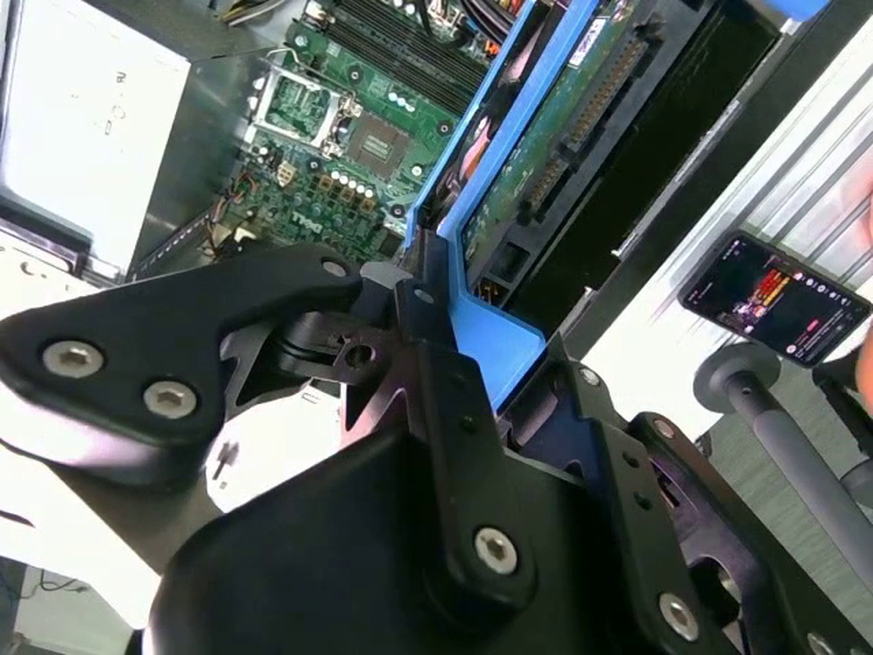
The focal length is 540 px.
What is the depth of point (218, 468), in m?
0.578
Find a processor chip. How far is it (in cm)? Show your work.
Pixel: (377, 143)
Edge pixels: (353, 132), (402, 160)
Size in pixels = sqrt((402 - 353)^2 + (160 - 132)^2) = 56 px
True size: about 4.2 cm
Depth = focal length * true size / size in pixels = 540 * 4.2 / 56 = 40.5 cm
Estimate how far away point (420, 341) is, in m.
0.095
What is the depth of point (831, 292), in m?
0.471
